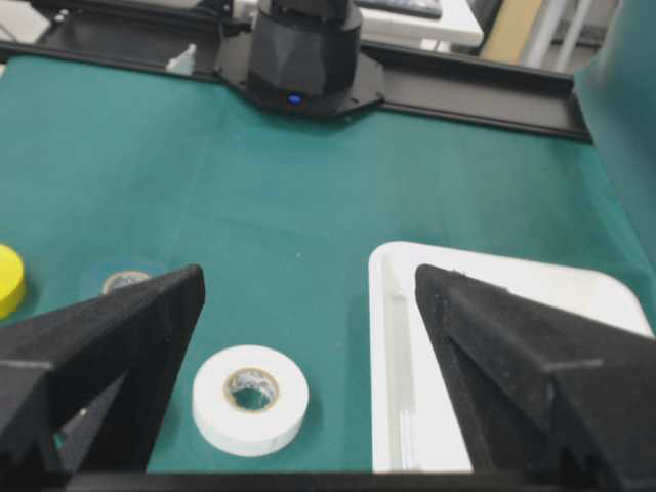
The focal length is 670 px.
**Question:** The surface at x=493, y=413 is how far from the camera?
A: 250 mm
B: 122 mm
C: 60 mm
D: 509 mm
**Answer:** B

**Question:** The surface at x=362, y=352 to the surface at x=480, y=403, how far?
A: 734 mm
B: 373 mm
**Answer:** B

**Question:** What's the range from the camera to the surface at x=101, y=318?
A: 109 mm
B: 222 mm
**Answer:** A

